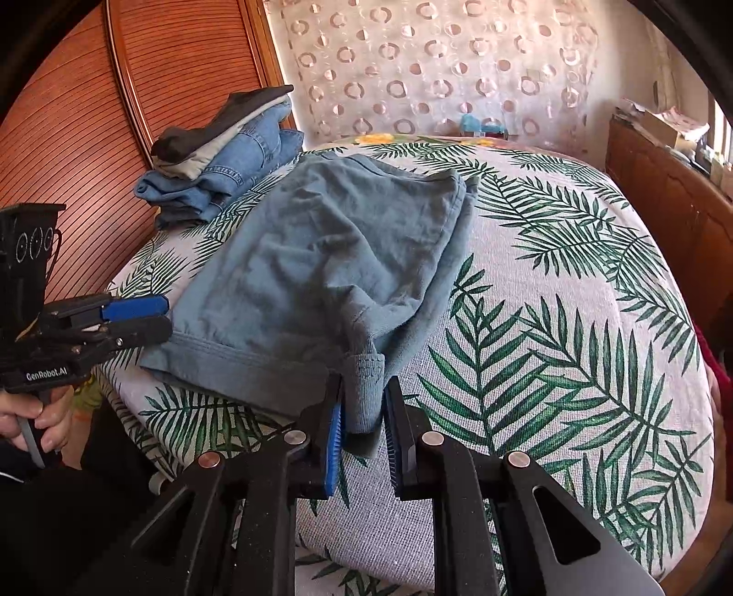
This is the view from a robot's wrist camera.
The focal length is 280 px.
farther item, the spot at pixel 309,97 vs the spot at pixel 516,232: the spot at pixel 309,97
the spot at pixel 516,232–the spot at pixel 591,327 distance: 10.7 cm
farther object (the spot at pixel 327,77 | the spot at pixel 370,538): the spot at pixel 327,77
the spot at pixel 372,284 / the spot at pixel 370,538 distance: 13.9 cm
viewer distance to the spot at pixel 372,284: 17.8 cm
